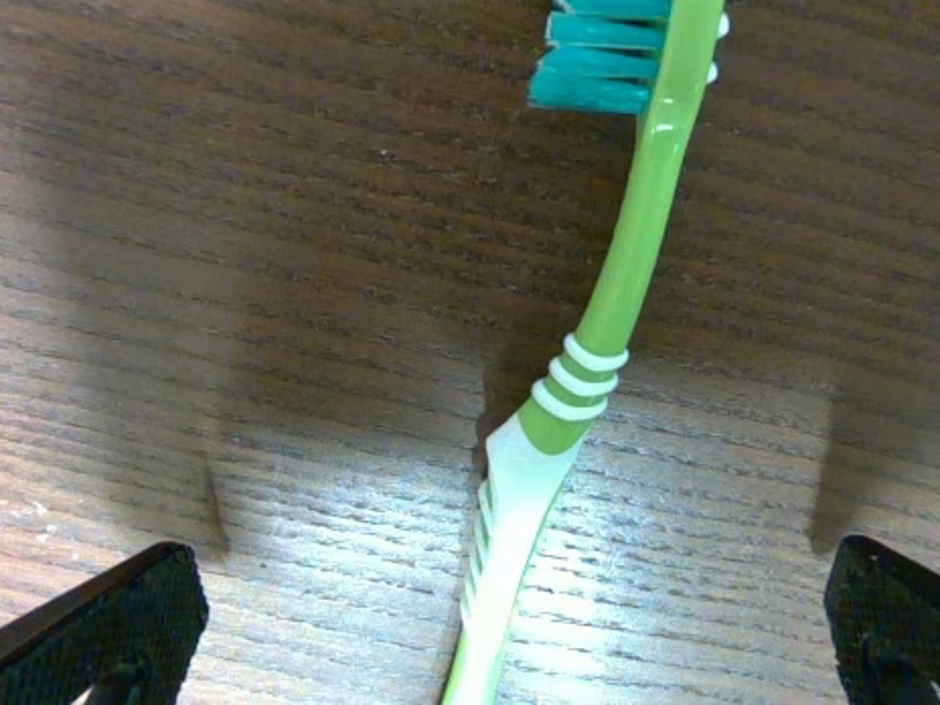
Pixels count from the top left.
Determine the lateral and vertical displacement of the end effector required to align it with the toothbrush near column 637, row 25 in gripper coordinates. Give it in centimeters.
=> right 1.6, up 7.2
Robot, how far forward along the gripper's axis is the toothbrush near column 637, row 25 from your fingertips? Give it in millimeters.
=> 7
